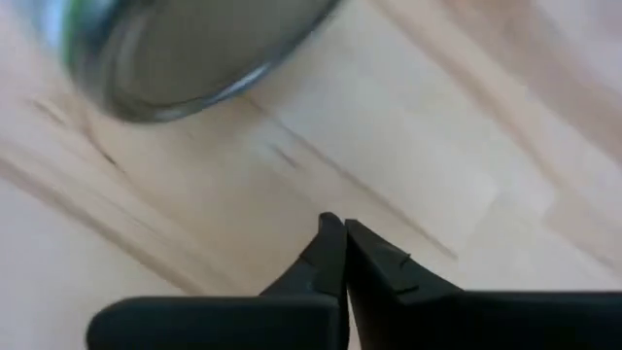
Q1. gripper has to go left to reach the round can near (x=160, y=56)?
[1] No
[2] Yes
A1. 2

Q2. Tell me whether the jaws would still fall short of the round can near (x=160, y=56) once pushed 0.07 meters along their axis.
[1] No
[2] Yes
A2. 1

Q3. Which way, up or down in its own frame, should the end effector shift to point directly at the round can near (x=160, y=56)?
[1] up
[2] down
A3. 1

